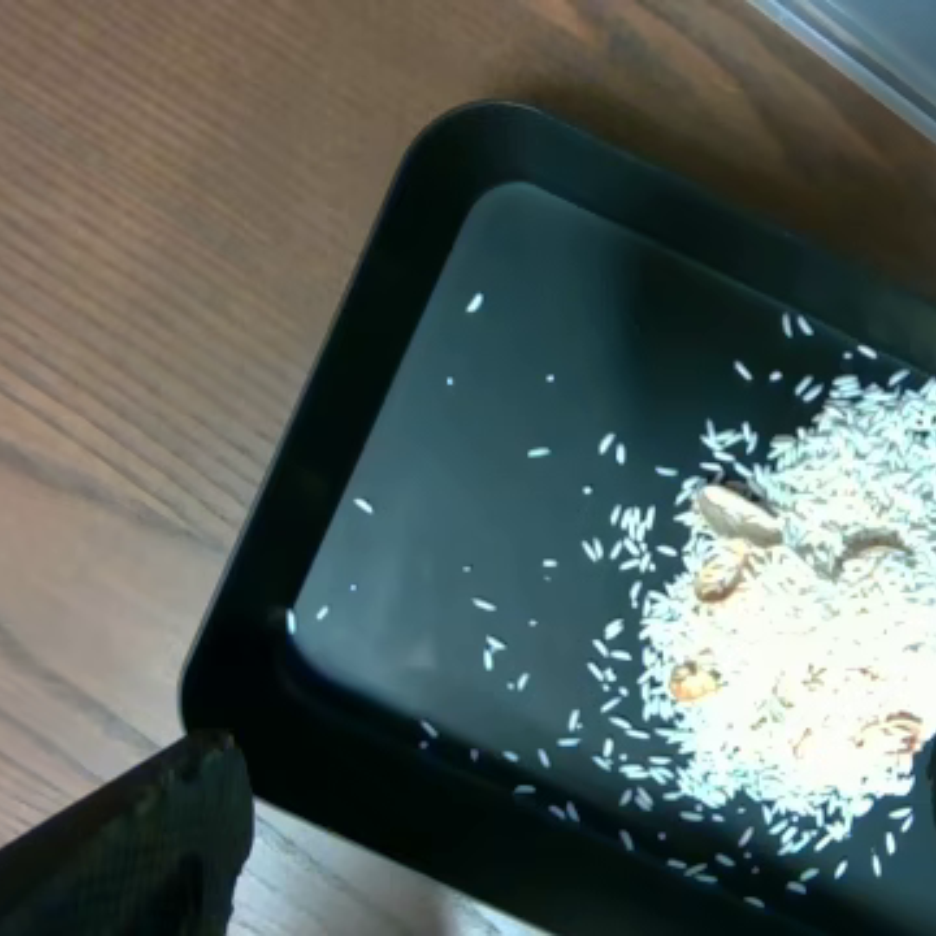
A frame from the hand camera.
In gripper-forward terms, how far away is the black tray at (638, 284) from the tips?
168 mm
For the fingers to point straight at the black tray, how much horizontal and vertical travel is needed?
right 16 mm, up 14 mm
